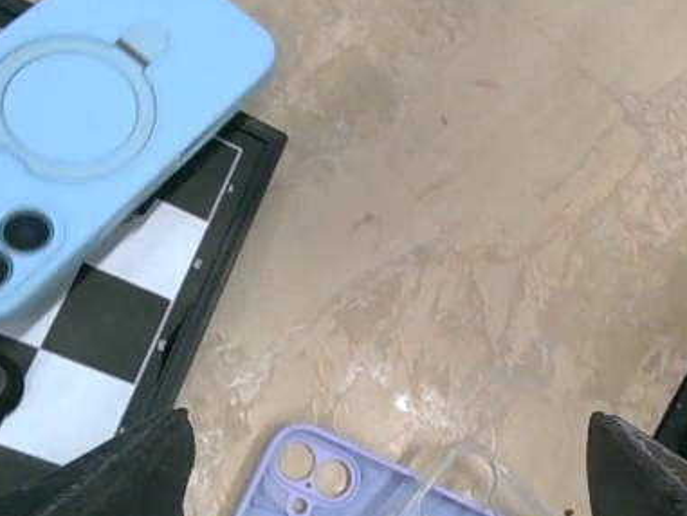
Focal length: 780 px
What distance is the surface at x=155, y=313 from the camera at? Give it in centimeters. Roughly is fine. 30cm from the camera.
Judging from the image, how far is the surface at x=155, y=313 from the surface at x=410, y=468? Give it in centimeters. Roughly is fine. 13cm
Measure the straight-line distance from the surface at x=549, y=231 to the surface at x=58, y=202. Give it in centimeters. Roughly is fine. Approximately 24cm.
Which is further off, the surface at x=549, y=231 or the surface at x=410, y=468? The more distant is the surface at x=549, y=231.
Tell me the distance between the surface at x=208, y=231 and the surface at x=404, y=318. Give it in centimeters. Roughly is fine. approx 10cm
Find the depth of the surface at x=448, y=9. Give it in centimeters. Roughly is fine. 41cm or so.
